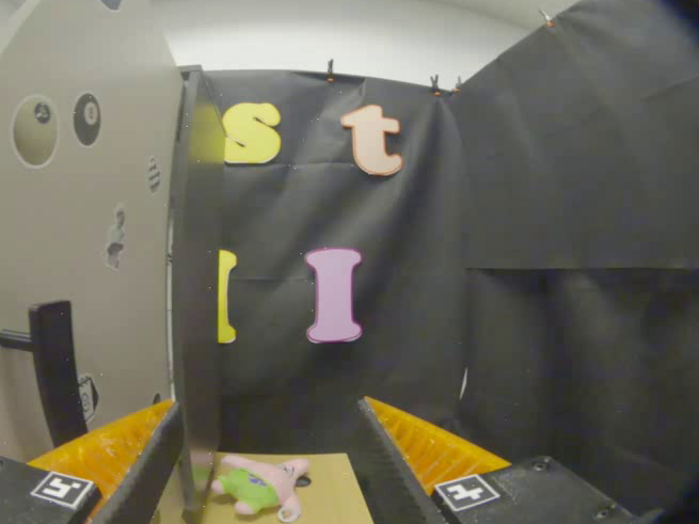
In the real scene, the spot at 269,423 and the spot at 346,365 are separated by 0.325 meters, point to point.
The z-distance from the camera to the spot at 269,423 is 0.970 meters.
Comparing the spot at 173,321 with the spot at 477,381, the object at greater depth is the spot at 477,381.
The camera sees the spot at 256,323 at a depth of 0.966 meters.
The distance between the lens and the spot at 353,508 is 0.600 meters.
